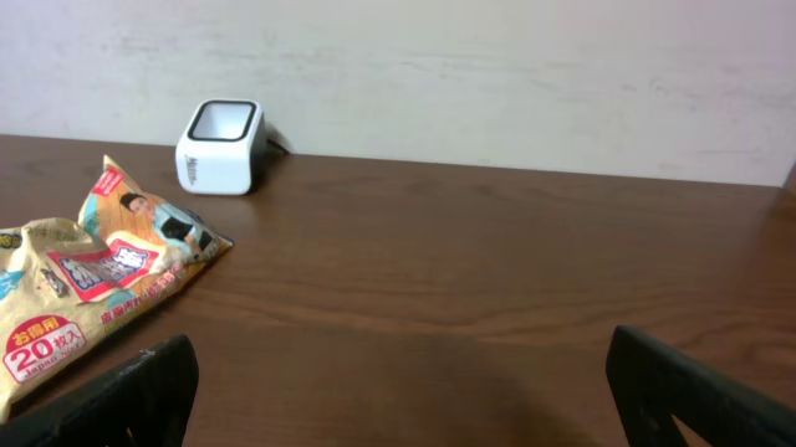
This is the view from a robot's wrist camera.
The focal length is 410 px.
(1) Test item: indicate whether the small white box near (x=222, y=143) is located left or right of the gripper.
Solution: The small white box near (x=222, y=143)? left.
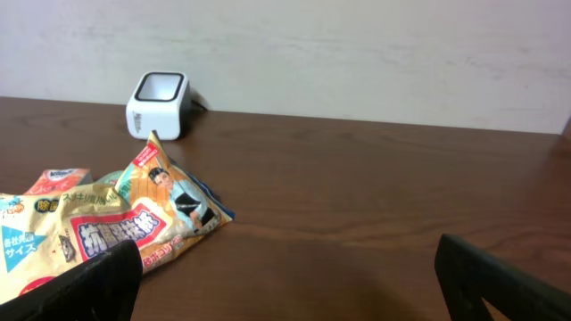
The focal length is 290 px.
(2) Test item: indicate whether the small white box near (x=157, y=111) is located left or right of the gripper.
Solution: The small white box near (x=157, y=111)? left.
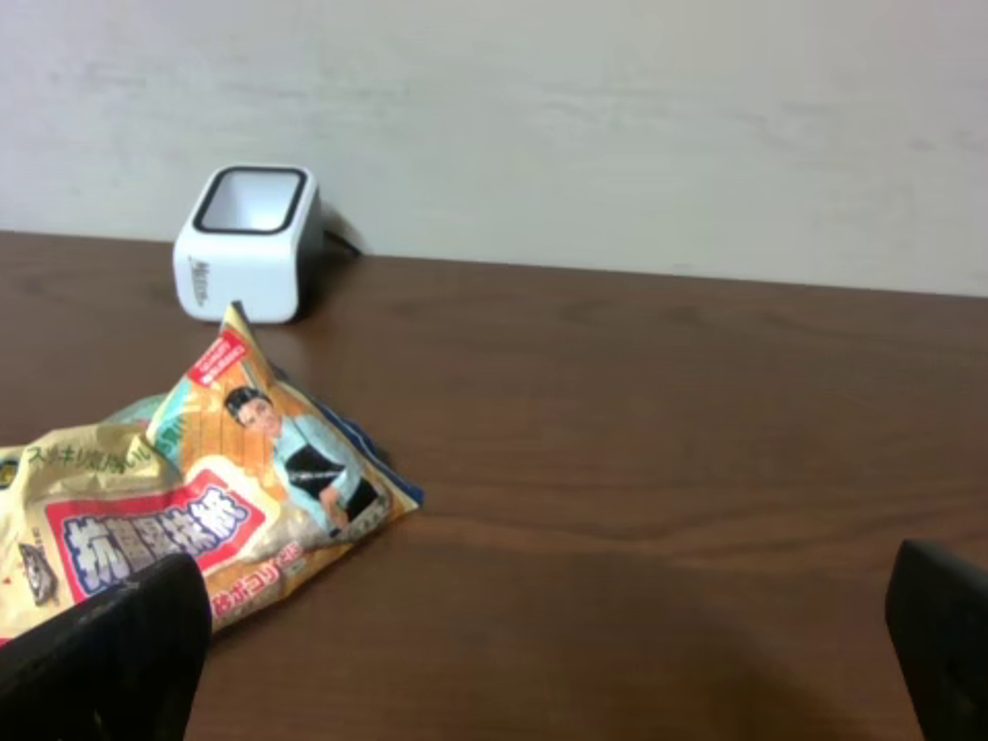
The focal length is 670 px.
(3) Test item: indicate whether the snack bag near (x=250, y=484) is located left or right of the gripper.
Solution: The snack bag near (x=250, y=484)? left.
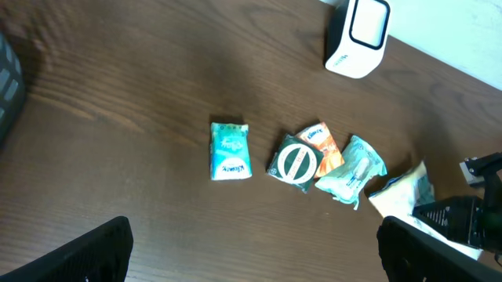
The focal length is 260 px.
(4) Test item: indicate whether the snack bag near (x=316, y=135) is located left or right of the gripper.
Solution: The snack bag near (x=316, y=135)? right.
